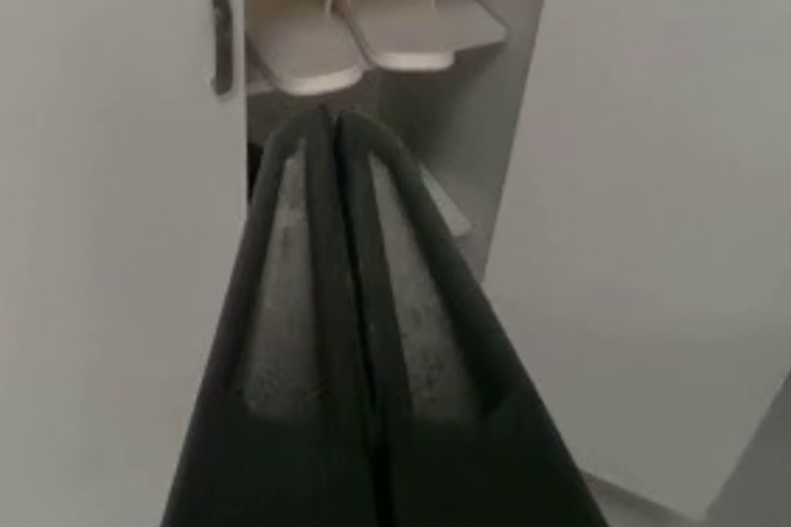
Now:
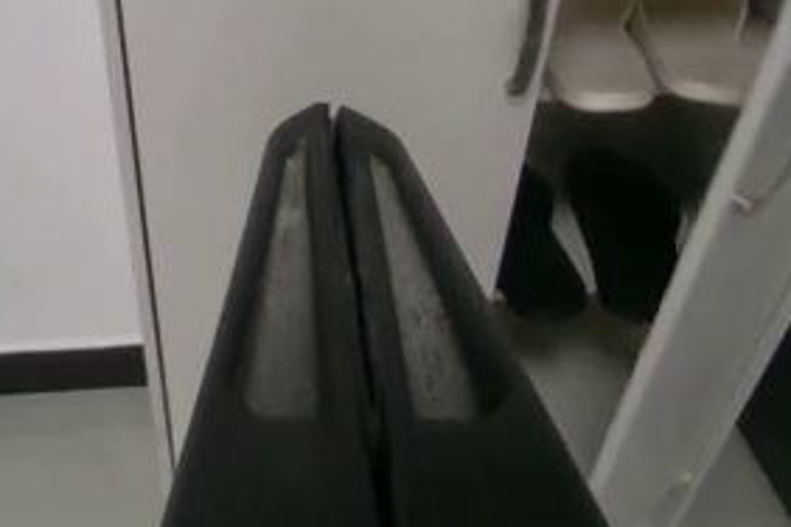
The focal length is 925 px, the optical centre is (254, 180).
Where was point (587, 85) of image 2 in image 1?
[299, 71]
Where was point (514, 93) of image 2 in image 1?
[221, 91]
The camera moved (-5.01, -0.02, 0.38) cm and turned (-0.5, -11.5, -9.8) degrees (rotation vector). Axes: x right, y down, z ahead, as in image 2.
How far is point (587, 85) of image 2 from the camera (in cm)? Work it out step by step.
In image 1: (299, 71)
Lens distortion: small
Corrected for the turn = (299, 71) rotated by (0.5, 11.5, 9.8) degrees = (508, 85)
Shift in x = 508 − 587 = -79 px
Pixels from centre = 508 − 254 = 254 px
Depth = (focal length × move right − pixels from centre × move ahead) ÷ shift = (925 × (-5.01) − 254 × 0.38) ÷ (-79) = (-4634.25 − 96.52) ÷ (-79) = -4730.77 ÷ (-79) = 59.9 cm
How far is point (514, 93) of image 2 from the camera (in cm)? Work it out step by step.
In image 1: (221, 91)
Lens distortion: small
Corrected for the turn = (221, 91) rotated by (0.5, 11.5, 9.8) degrees = (424, 93)
Shift in x = 424 − 514 = -90 px
Pixels from centre = 424 − 254 = 170 px
Depth = (focal length × move right − pixels from centre × move ahead) ÷ shift = (925 × (-5.01) − 170 × 0.38) ÷ (-90) = (-4634.25 − 64.6) ÷ (-90) = -4698.85 ÷ (-90) = 52.2 cm
